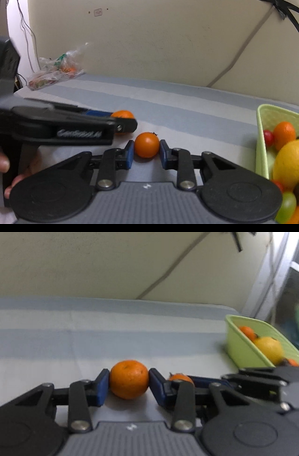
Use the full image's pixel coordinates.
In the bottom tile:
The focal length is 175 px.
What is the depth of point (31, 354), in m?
0.174
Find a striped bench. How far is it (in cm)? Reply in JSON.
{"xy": [10, 349], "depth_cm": 17.0}
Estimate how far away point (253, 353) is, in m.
0.196
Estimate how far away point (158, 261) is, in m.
0.352
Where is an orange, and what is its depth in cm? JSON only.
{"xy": [128, 379], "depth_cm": 13.1}
